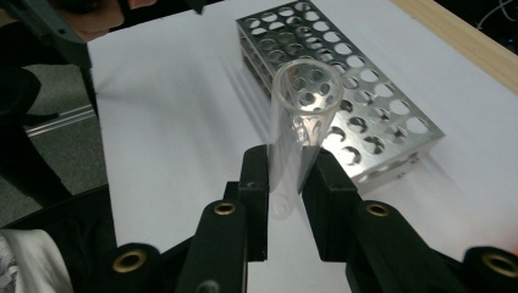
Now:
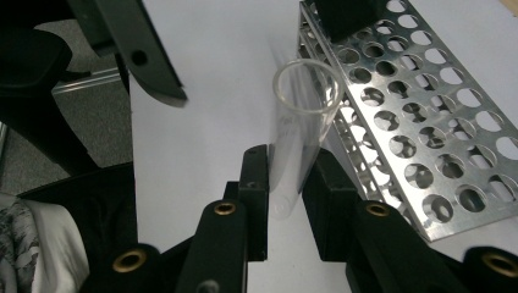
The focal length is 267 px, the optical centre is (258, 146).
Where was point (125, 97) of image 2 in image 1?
[95, 130]
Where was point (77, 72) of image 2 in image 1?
[44, 115]
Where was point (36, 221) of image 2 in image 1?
[11, 244]
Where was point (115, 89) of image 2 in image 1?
[85, 127]
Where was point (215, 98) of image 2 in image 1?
[176, 108]
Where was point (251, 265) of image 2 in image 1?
hidden
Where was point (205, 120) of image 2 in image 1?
[169, 126]
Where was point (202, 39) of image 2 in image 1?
[160, 62]
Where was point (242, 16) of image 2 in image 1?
[194, 39]
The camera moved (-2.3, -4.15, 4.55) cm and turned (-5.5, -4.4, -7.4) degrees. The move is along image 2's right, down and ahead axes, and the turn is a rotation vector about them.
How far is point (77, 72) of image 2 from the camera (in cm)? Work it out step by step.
Same point in image 1: (44, 115)
Lens distortion: small
Without the rotation = (44, 115) rotated by (5.5, 4.4, 7.4) degrees = (79, 66)
Shift in y = 66 − 72 = -6 px, too small to triangulate
Estimated depth ≈ 120.0 cm
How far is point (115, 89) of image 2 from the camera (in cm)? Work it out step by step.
Same point in image 1: (85, 127)
Lens distortion: small
Without the rotation = (85, 127) rotated by (5.5, 4.4, 7.4) degrees = (116, 82)
Shift in y = 82 − 89 = -7 px, too small to triangulate
Estimated depth ≈ 117.9 cm
